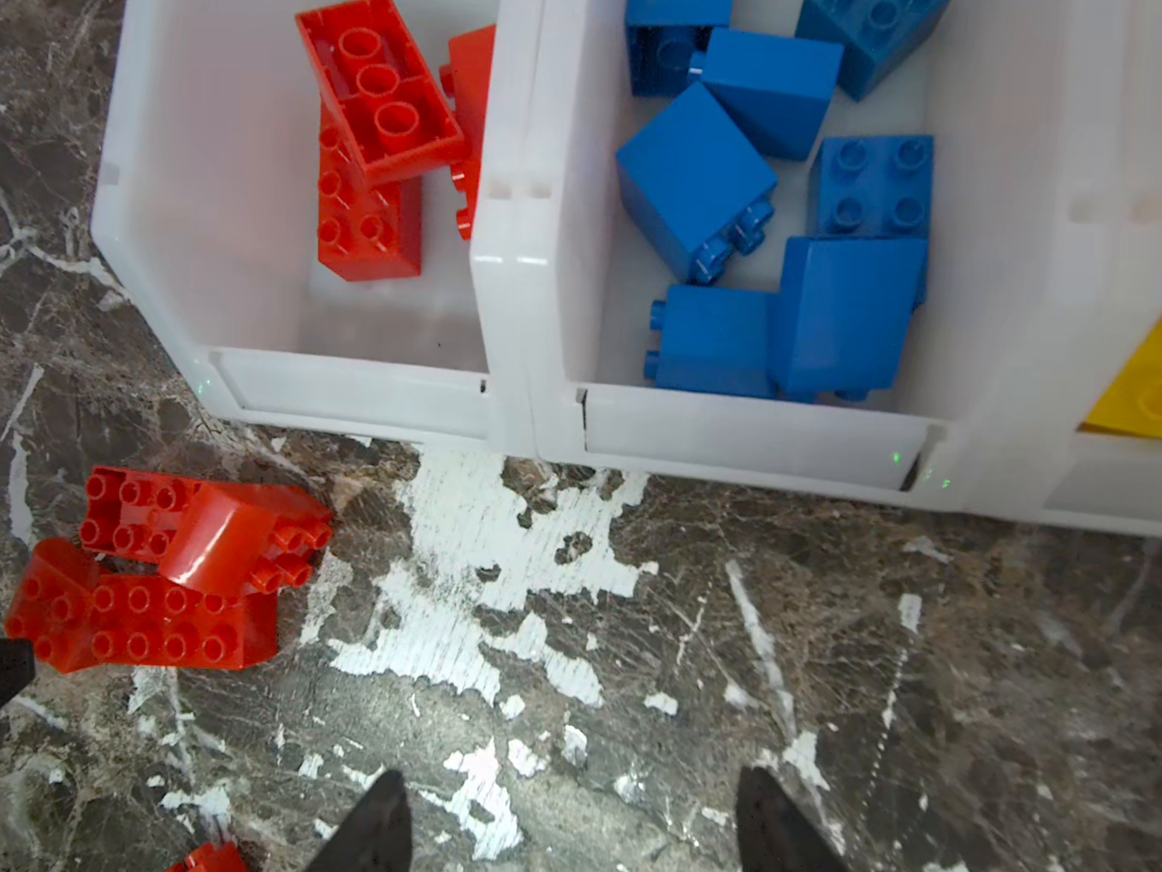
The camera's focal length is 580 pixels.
how long the long red lego at (377, 85) in real life

about 2.2 in

Before I pick it up, is the long red lego at (377, 85) wider than 0.53 in?

yes

